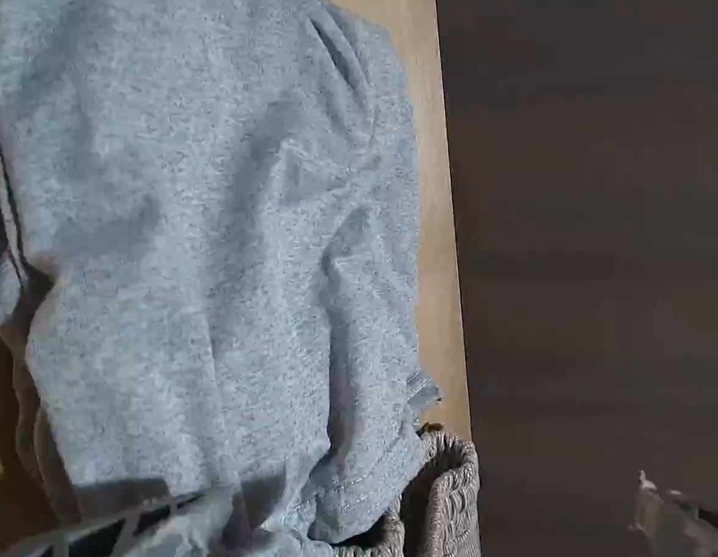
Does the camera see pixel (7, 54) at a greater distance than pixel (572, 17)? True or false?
false
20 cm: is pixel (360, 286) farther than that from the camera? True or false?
true
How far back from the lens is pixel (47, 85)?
13.8 cm
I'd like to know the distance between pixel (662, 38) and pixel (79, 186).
84.0 cm
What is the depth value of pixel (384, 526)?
20.7 cm
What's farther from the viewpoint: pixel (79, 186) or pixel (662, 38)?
pixel (662, 38)
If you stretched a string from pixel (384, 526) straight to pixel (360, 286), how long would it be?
9.3 cm
